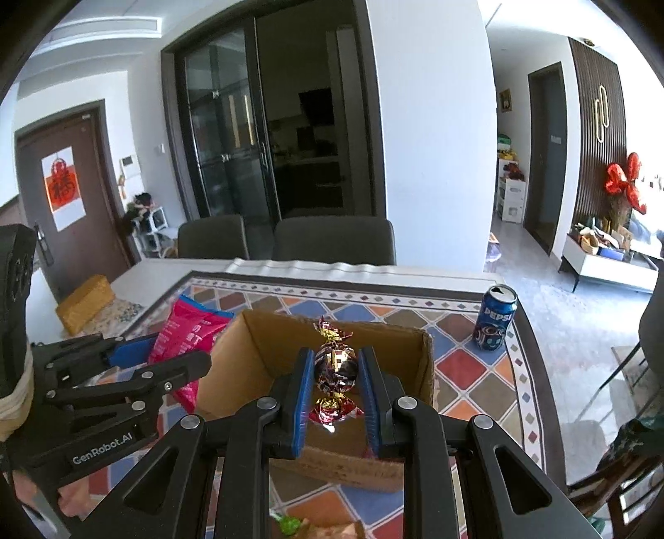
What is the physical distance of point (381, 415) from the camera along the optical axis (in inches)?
2.78

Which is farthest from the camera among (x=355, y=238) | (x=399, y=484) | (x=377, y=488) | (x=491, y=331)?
(x=355, y=238)

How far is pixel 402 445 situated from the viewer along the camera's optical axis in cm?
6.3

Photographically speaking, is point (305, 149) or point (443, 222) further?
point (305, 149)

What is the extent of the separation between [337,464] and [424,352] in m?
0.147

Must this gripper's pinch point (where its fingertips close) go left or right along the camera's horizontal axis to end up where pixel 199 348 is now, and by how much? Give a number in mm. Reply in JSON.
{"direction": "left", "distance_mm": 86}

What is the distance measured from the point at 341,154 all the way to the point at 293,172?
1.295m

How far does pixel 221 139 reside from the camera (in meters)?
1.463

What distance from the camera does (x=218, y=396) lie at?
0.259 meters

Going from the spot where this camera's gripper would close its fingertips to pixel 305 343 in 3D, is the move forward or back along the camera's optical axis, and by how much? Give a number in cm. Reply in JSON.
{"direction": "forward", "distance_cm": 17.9}

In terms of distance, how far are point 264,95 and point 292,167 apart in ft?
4.335

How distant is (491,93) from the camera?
2.628ft

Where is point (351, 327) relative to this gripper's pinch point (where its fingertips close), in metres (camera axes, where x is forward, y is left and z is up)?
(0.144, -0.016, -0.009)

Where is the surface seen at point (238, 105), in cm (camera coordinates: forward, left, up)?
(128.7, 63.6, 118.8)

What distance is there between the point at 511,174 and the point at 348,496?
3683mm

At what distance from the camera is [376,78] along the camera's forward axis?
93.2 cm

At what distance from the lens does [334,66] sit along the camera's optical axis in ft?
3.679

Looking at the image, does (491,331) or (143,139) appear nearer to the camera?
(491,331)

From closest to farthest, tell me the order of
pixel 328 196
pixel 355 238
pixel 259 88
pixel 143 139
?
pixel 355 238
pixel 259 88
pixel 143 139
pixel 328 196

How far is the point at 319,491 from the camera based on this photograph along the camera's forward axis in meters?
0.237

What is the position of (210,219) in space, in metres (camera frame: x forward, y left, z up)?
(0.916, 0.500, 0.265)

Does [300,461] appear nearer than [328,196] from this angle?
Yes

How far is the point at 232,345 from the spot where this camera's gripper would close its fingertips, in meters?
0.209

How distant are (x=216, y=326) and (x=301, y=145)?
8.835 ft

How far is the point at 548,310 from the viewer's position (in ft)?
4.529

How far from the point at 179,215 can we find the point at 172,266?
124.6 centimetres

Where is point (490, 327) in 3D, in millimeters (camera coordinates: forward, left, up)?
(359, -252, -68)
